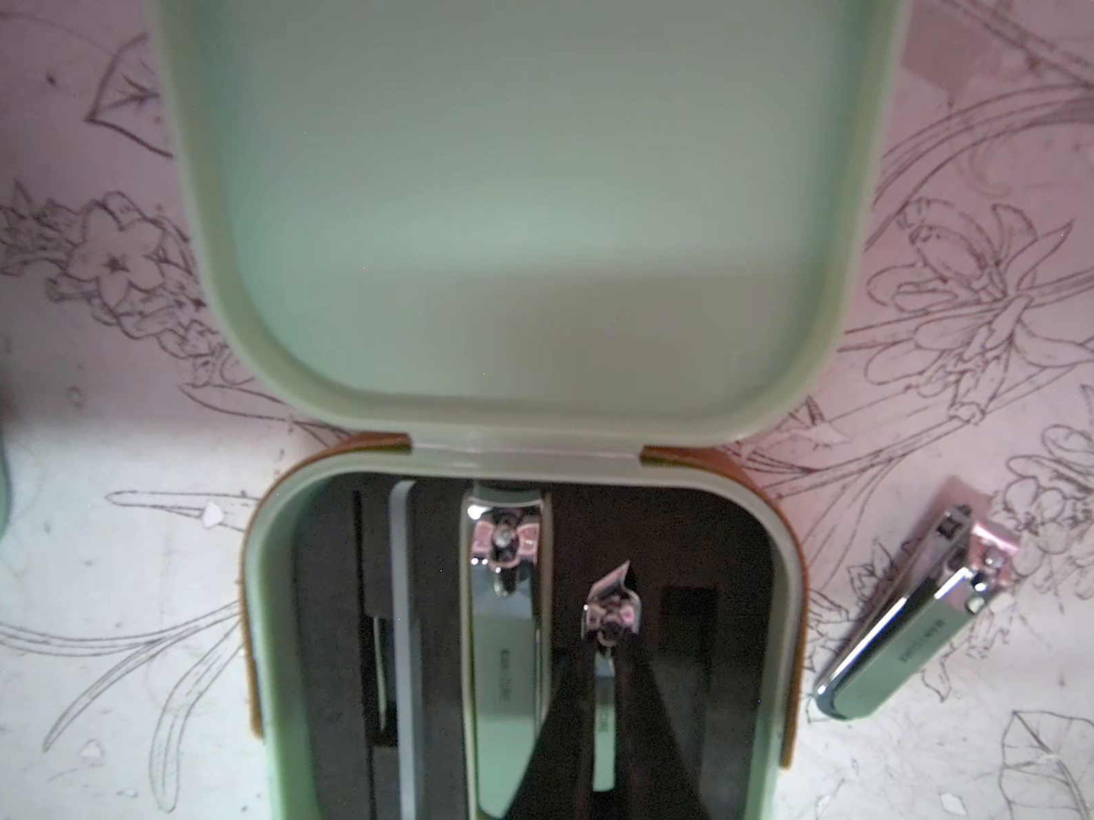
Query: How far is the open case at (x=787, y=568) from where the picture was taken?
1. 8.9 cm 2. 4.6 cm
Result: 1
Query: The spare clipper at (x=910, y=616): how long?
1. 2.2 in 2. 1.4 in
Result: 1
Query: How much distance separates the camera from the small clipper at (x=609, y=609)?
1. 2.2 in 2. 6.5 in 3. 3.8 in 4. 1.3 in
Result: 3
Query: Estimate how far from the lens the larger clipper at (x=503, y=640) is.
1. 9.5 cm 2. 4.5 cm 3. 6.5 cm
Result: 1
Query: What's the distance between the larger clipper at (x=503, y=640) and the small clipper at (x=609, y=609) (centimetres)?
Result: 2.3 cm
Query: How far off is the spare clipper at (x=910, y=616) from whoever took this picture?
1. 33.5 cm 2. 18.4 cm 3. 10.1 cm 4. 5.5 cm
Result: 3
